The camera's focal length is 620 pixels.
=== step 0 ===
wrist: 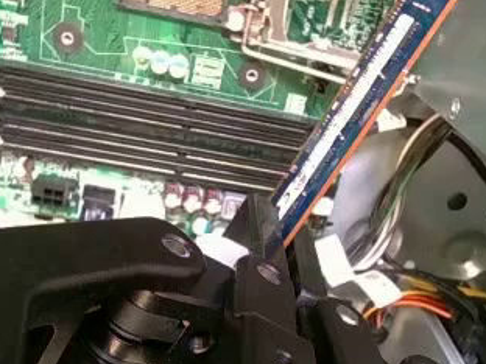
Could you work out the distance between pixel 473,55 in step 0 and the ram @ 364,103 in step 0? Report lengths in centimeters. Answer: 7.9 cm
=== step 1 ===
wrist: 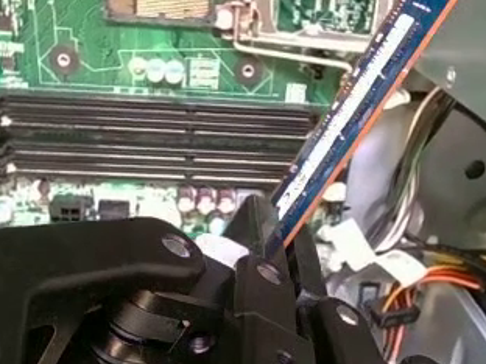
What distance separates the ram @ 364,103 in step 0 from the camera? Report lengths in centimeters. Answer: 13.9 cm
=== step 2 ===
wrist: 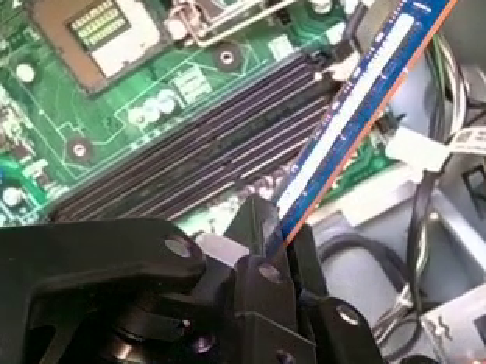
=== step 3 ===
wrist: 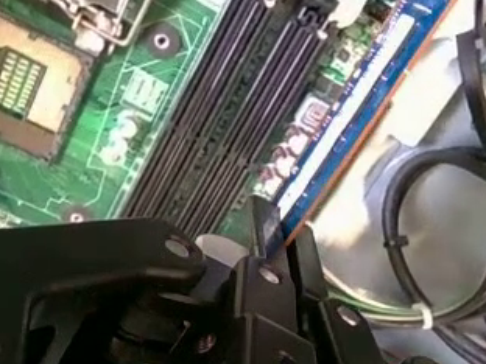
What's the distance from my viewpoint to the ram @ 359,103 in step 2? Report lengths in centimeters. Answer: 14.3 cm
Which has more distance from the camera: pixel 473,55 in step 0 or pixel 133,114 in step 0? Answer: Pixel 133,114 in step 0
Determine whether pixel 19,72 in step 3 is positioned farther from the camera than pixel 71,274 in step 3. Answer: Yes
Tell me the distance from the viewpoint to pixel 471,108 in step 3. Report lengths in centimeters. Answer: 19.9 cm
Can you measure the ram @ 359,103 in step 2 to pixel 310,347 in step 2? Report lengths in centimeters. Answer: 6.6 cm
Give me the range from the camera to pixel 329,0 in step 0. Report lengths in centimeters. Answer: 25.4 cm
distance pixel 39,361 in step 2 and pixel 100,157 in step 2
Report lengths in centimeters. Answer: 19.1 cm
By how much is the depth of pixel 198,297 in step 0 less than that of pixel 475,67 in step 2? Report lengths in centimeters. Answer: 16.9 cm
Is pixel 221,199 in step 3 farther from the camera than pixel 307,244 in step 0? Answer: Yes
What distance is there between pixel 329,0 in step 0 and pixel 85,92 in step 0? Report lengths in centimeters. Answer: 10.4 cm
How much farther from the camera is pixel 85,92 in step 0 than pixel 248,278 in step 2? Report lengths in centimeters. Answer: 13.9 cm
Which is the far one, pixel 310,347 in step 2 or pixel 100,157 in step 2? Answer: Pixel 100,157 in step 2
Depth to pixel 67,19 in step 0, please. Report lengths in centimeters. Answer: 24.9 cm
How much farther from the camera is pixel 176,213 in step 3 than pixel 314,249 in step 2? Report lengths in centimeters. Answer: 8.7 cm
